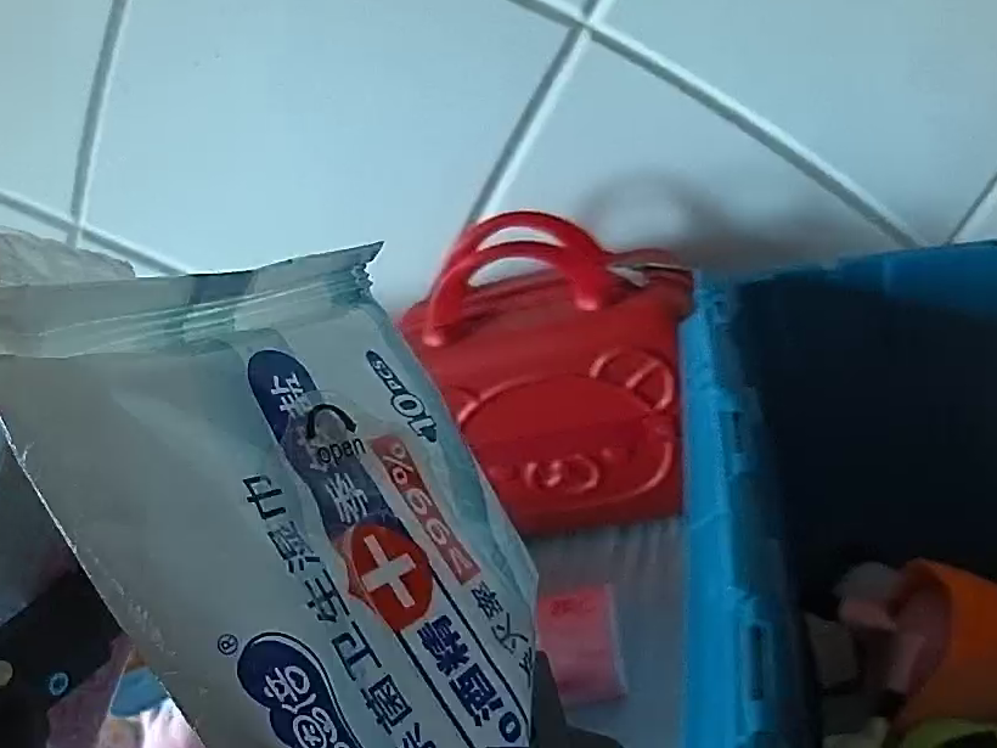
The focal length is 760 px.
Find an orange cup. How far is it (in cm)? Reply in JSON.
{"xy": [973, 633], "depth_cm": 35.2}
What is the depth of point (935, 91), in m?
0.507
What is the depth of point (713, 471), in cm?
30.1
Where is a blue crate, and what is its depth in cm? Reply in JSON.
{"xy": [717, 620], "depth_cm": 24.6}
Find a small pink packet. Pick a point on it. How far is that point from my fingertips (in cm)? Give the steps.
Where the fingertips would meet: pixel (458, 690), depth ≈ 12.9 cm
Small pink packet: pixel (584, 639), depth ≈ 57.4 cm
Ahead = object depth − fingertip depth = 57.4 − 12.9 = 44.5 cm
Right of the fingertips ≈ 10.1 cm
Down from the fingertips ≈ 8.5 cm
Straight-line distance = √(ahead² + right² + down²) = √(44.5² + 10.1² + 8.5²) = 46.4 cm
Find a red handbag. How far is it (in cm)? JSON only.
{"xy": [559, 401], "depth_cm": 61.5}
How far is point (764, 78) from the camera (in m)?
0.547
